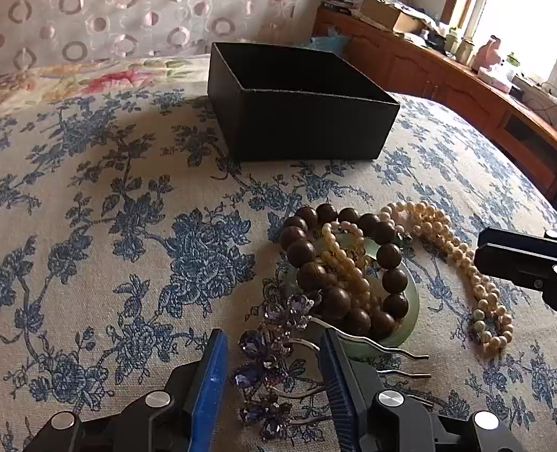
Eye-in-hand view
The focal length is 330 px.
Q: Give the 3D distance separating the surface at [420, 150] and the surface at [457, 422]. I need it in cm. Answer in JSON.
A: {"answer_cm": 29.9}
Q: The surface at [490, 261]: more than 20 centimeters from the lens or not? Answer in JSON.
A: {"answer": false}
Q: i need the depth for the surface at [193, 49]
I need it in cm. Answer in JSON.
A: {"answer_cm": 184.1}
Q: Camera-to-surface at [25, 358] range, in cm? Answer in JSON.
A: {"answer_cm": 10.5}
Q: Need depth of the surface at [233, 121] from the camera. I need it in cm. Answer in JSON.
A: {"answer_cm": 21.8}
Q: Which has the lower depth value, the surface at [457, 422] or the surface at [420, 150]? Answer in JSON.
A: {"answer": "surface at [457, 422]"}
